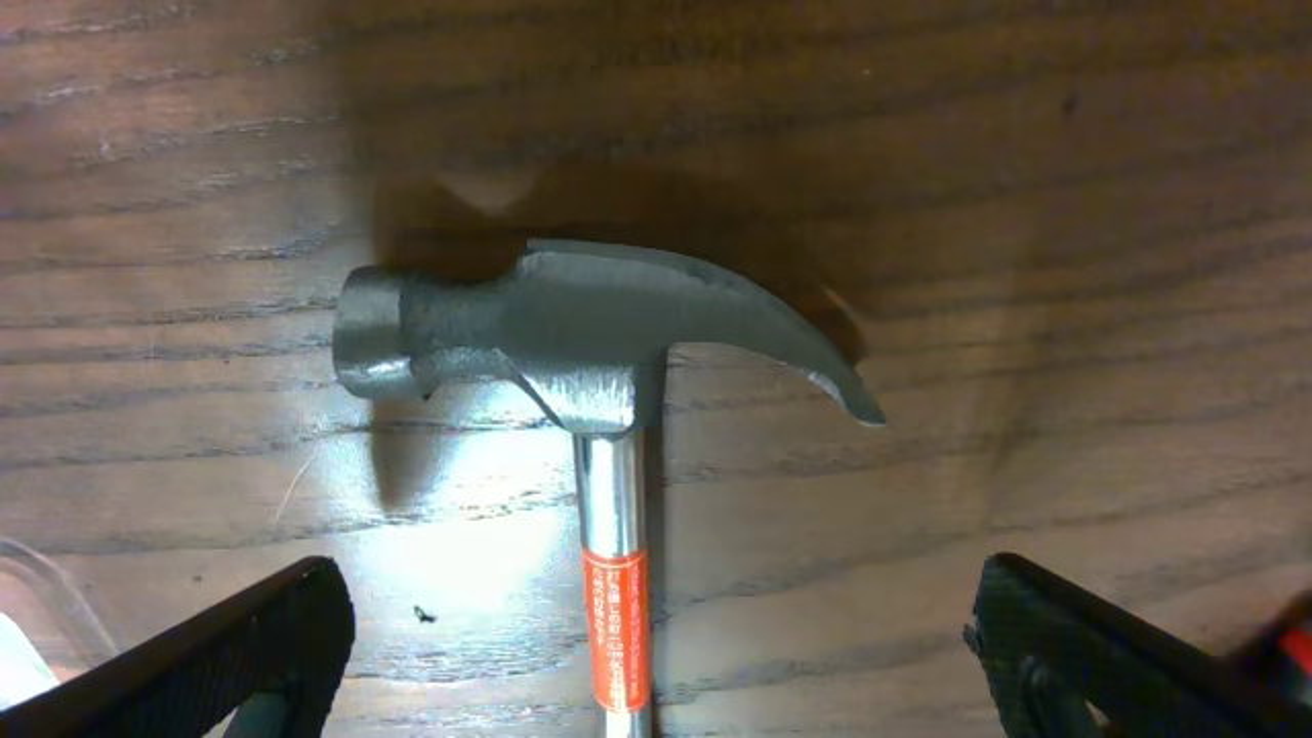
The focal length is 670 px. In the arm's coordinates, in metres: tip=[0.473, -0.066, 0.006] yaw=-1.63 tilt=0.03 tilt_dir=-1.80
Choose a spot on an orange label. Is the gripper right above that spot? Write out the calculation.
Orange label: at (611, 575)
Where the gripper would land: (647, 588)
Gap right in the image ≈ -0.005 m
Gap up in the image ≈ 0.004 m
Image right, in the arm's axes = (cos(yaw), sin(yaw)) = (cos(-1.63), sin(-1.63)) = (-0.059, -0.998)
Image up, in the arm's axes = (-sin(yaw), cos(yaw)) = (0.998, -0.059)
Move = gap right × image right + gap up × image up = -0.005 × (-0.059, -0.998) + 0.004 × (0.998, -0.059) = (0.004, 0.005) m
Goal = tip + move = (0.473, -0.066) + (0.004, 0.005) = (0.477, -0.061) m
Length of the move = √(0.004² + 0.005²) = 0.006 m
Lined up (within 0.02 m)? 0.006 < 0.02, so yes
